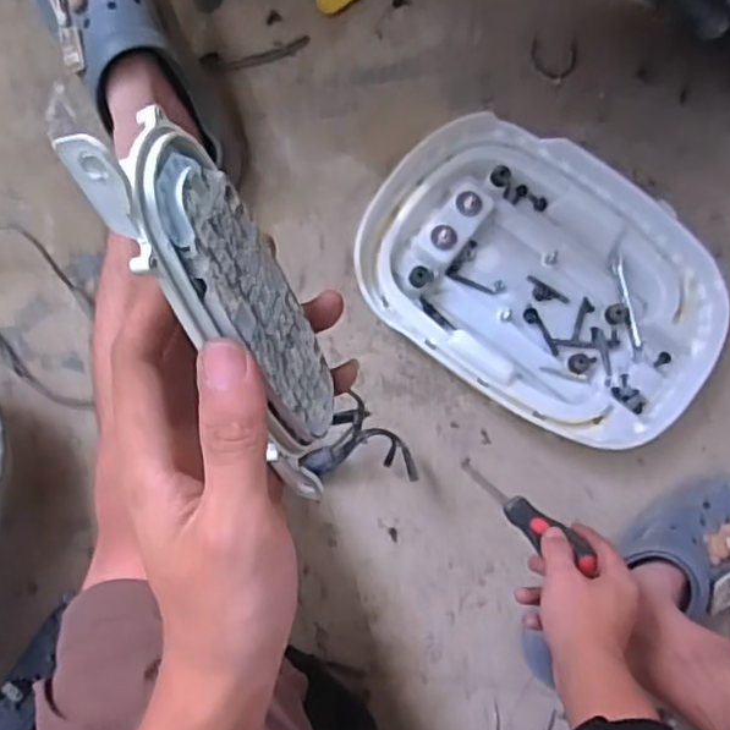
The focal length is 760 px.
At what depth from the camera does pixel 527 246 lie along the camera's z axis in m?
0.824

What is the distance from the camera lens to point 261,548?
0.226 m

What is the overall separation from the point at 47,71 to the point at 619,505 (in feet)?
2.370

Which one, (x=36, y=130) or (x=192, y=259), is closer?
(x=192, y=259)

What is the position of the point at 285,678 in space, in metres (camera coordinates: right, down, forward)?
(-0.054, 0.216, 0.488)

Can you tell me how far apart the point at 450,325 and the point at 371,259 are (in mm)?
102

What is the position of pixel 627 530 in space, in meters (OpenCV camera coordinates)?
(0.253, 0.165, 0.736)

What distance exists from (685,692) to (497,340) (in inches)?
14.70

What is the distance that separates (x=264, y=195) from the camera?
815 millimetres

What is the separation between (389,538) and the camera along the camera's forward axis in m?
0.716

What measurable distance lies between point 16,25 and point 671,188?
699 mm

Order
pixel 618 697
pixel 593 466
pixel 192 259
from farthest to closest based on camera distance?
pixel 593 466 → pixel 618 697 → pixel 192 259

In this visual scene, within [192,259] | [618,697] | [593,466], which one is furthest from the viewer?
[593,466]

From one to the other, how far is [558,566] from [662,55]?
623mm

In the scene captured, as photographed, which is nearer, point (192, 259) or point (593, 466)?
point (192, 259)

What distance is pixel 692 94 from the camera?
91.4cm

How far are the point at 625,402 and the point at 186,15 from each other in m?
0.606

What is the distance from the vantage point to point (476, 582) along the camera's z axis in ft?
2.337

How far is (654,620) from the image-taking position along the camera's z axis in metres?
0.606

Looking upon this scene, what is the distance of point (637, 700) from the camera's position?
44.6 cm

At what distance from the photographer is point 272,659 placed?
0.241 metres

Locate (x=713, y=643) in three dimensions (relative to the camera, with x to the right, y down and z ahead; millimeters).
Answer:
(254, 206, 544)
